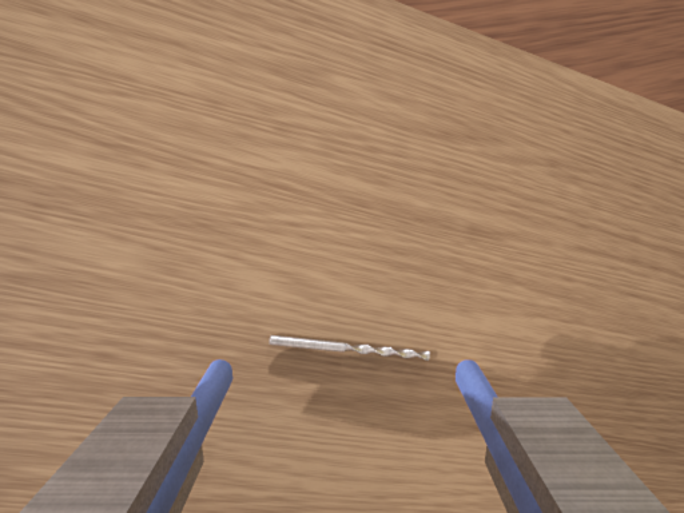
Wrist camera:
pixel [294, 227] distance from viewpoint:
5 inches
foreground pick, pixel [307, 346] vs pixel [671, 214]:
pixel [307, 346]
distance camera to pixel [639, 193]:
7 inches
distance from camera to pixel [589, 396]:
6 inches
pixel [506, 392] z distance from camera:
6 inches
